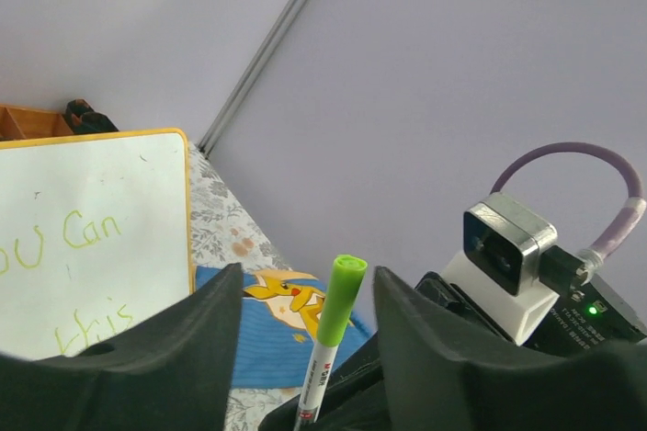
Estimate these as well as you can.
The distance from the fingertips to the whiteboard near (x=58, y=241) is 35cm.
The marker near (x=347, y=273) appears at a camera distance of 14cm.
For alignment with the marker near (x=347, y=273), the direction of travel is right.
